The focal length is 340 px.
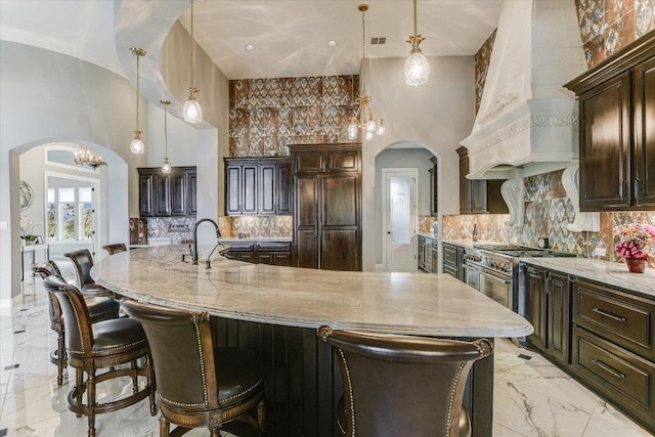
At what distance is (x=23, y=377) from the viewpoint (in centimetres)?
304

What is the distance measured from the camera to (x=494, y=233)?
5406 millimetres

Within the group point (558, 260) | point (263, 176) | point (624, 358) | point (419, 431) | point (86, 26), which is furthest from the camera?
point (263, 176)

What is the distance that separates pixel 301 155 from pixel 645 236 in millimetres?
4744

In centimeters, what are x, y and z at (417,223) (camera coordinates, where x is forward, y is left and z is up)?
(859, -224, -13)

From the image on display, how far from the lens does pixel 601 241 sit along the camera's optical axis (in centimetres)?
333

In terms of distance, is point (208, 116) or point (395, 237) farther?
point (395, 237)

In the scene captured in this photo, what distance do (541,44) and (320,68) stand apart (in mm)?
3752

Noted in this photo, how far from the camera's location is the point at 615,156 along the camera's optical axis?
277cm

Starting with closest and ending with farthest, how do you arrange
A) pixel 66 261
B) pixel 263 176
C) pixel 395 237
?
1. pixel 263 176
2. pixel 395 237
3. pixel 66 261

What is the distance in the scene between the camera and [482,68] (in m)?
5.57

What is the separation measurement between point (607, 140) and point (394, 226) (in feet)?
19.6

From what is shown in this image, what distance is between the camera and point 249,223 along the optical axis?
274 inches

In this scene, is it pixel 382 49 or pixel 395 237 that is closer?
pixel 382 49

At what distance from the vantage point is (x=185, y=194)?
23.4ft

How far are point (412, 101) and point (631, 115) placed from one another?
364 cm

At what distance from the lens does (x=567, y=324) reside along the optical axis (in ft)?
9.73

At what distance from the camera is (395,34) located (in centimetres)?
514

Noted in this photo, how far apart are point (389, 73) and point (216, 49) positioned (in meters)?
2.90

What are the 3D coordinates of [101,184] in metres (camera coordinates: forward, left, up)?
(8.04, 5.28, 0.79)

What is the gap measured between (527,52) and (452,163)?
8.19 ft

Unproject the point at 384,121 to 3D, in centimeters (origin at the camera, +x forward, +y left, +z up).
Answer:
(593, -98, 168)

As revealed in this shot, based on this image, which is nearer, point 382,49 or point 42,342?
point 42,342
